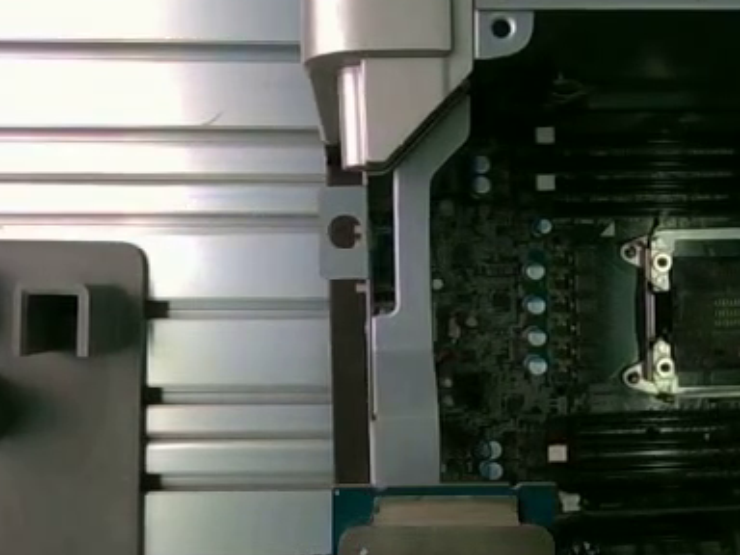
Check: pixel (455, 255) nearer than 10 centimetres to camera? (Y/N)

N.

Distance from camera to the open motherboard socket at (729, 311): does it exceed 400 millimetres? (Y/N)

N.

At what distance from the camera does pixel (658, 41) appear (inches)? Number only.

8.8

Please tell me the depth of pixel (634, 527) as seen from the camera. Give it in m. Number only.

0.334

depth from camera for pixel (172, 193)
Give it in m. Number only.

0.355

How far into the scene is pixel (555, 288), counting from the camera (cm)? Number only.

33.5

